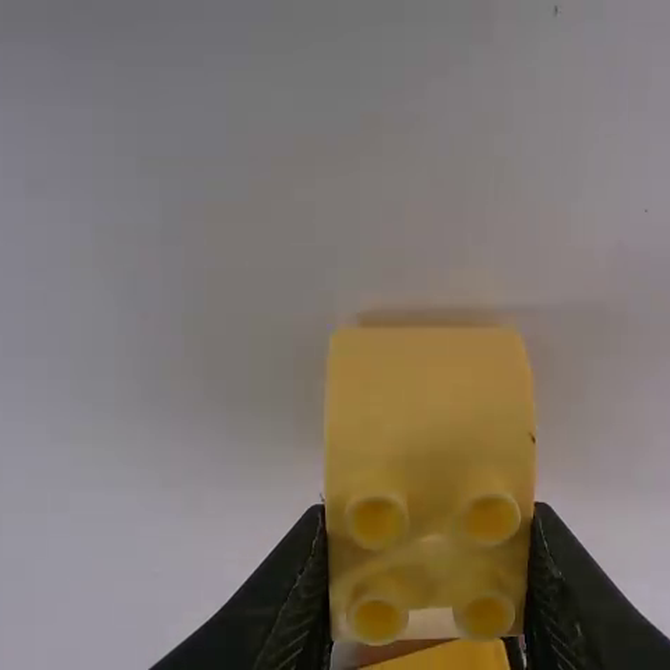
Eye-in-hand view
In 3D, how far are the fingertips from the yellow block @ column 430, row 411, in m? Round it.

0.03 m

